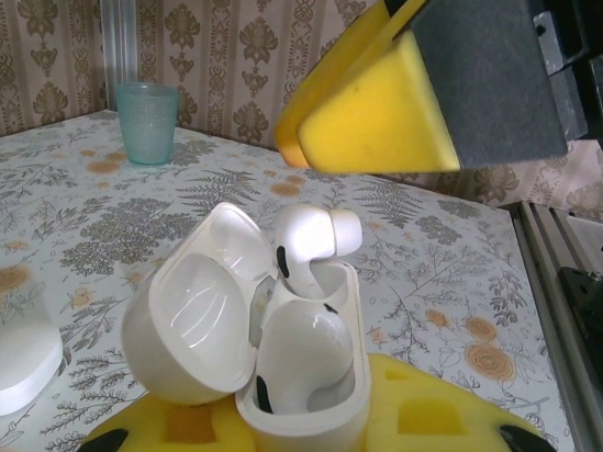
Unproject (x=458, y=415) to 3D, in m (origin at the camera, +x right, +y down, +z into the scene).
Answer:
(0.024, 0.029, 0.065)

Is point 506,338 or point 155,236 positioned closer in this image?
point 506,338

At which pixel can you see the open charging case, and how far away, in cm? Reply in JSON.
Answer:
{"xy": [309, 420], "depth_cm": 6.0}

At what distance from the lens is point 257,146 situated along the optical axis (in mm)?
777

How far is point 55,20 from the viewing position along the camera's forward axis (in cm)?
64.5

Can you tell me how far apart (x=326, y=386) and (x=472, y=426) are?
0.87 inches

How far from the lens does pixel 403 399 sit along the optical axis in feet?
0.227

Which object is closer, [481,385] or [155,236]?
[481,385]

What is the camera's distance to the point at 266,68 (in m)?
0.710

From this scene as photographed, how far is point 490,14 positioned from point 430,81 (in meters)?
0.021

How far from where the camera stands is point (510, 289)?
0.440 meters

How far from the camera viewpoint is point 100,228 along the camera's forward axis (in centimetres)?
42.8

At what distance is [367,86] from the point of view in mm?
100

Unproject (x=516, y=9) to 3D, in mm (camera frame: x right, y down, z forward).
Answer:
(50, -51, 98)

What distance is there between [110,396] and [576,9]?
0.968 ft

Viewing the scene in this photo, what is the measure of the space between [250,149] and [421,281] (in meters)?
0.379

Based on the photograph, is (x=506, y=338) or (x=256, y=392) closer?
(x=256, y=392)

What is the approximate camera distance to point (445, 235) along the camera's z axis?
52.6 centimetres
